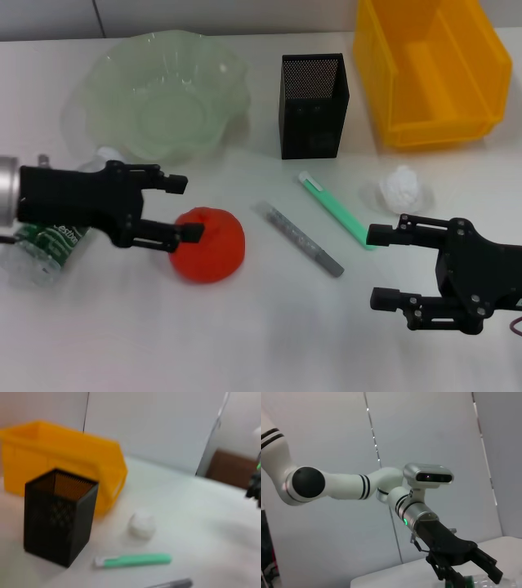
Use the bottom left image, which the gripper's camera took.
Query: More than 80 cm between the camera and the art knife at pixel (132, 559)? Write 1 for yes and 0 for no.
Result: 0
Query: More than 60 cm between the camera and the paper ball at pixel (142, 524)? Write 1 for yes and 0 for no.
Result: 0
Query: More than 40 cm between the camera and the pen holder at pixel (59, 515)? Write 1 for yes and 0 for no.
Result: 0
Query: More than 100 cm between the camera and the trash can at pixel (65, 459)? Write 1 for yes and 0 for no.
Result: 0
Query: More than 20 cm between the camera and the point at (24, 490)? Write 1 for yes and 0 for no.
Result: 1
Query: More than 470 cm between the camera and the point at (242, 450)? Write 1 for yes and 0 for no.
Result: 0
